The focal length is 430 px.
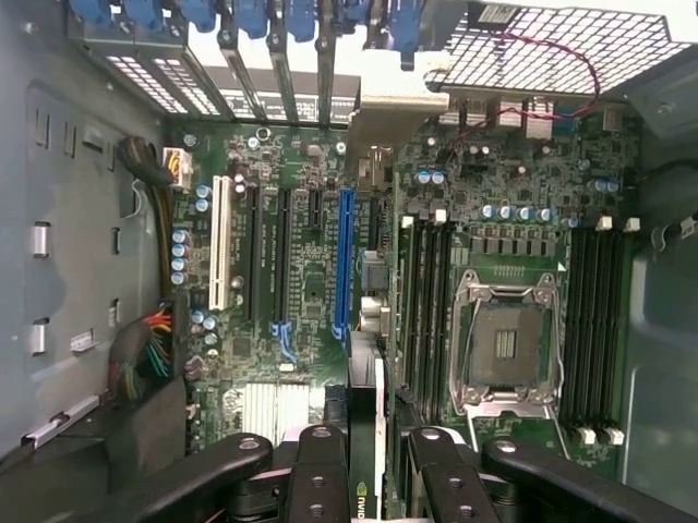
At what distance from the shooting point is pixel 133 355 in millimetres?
223

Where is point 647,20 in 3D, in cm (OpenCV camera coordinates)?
(11.8, -9.8, 16.8)

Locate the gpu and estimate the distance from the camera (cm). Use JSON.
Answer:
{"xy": [366, 436], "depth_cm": 12.8}

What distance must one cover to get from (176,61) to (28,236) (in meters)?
0.096

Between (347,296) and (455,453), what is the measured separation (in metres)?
0.195

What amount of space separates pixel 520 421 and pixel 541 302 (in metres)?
0.086

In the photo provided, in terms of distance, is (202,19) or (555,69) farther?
(555,69)

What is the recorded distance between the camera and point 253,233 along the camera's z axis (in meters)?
0.286

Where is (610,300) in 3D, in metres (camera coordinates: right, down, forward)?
(0.185, 0.024, 0.301)

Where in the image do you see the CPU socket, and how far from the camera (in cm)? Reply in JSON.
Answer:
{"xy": [504, 344], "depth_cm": 30.0}

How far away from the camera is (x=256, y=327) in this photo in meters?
0.290

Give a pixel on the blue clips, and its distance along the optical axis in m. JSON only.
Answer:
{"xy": [300, 16], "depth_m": 0.167}

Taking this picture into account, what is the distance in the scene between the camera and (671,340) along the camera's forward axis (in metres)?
0.272

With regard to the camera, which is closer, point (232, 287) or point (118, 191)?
point (118, 191)

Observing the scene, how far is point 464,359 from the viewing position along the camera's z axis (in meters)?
0.299

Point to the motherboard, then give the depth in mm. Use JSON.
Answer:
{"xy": [304, 294], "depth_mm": 292}

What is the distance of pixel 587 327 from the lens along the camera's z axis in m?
0.301

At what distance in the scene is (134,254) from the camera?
0.250 m

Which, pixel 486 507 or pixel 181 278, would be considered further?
pixel 181 278

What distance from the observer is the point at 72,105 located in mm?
182

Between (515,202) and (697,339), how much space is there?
0.135 meters
